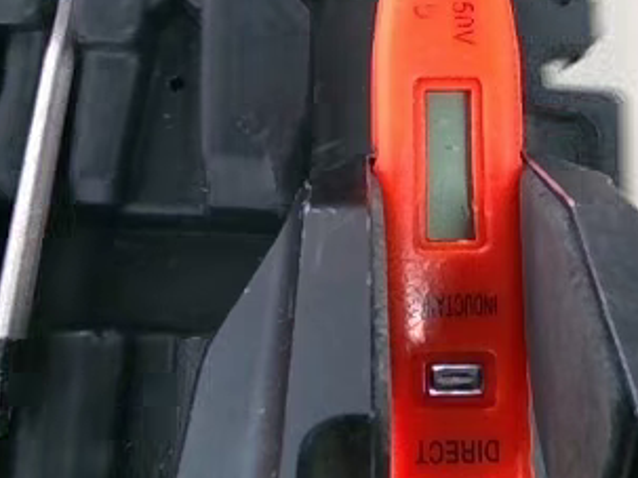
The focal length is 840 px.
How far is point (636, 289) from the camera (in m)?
0.069
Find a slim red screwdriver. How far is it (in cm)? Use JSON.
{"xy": [443, 114], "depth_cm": 9.3}
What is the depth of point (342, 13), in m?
0.170
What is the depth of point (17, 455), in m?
0.134
